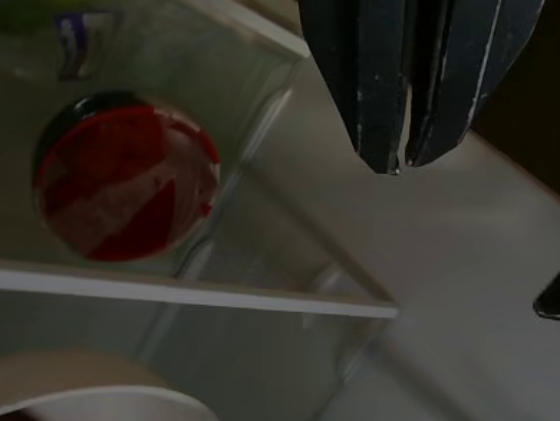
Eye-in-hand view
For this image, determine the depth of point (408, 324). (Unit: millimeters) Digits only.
382
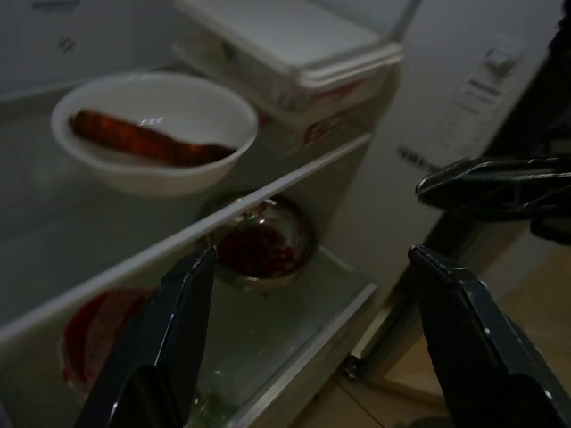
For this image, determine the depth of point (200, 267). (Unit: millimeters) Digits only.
93
